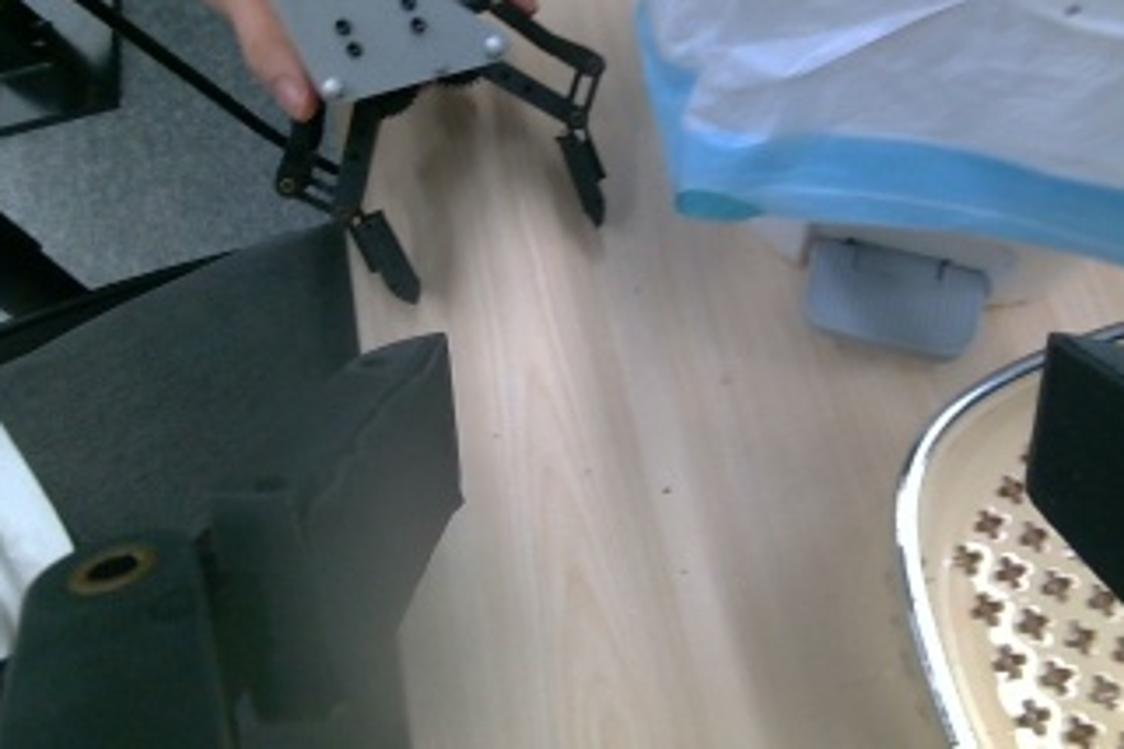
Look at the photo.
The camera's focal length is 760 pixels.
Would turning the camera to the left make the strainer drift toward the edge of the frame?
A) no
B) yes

B) yes

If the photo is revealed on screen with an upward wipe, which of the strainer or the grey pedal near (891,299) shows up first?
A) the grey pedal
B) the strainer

B) the strainer

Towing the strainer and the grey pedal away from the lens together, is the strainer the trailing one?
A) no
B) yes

B) yes

